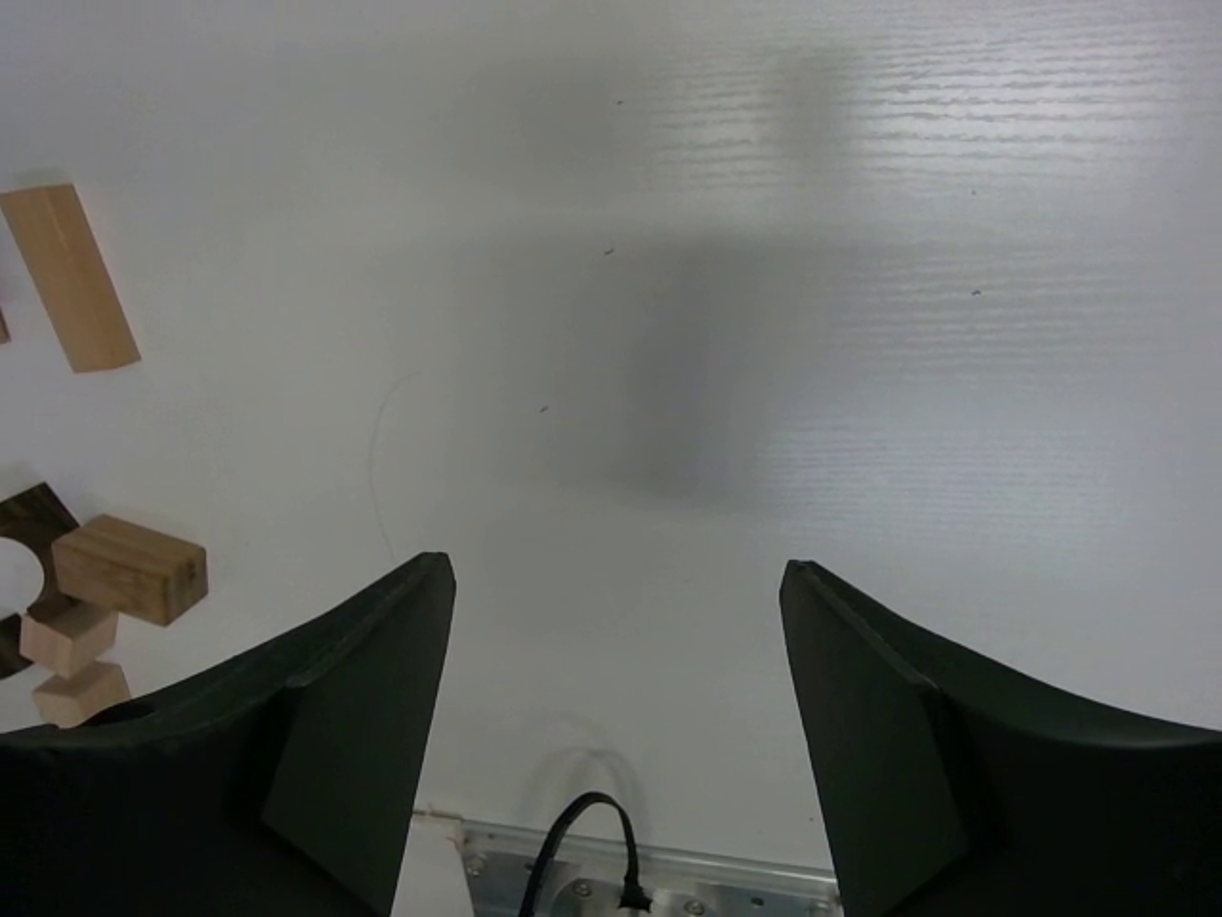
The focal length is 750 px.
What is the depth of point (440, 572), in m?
0.14
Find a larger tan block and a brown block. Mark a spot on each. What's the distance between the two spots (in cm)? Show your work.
Larger tan block: at (65, 702), depth ~ 39.7 cm
Brown block: at (48, 220), depth ~ 29.7 cm
Offset in the image plane ~ 23.5 cm
Depth offset = 39.7 - 29.7 = 10.0 cm
Total distance = sqrt(offset in the image plane**2 + depth offset**2) = sqrt(23.5**2 + 10.0**2) = 25.5 cm
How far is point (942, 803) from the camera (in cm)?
7.5
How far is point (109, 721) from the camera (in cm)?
7.3
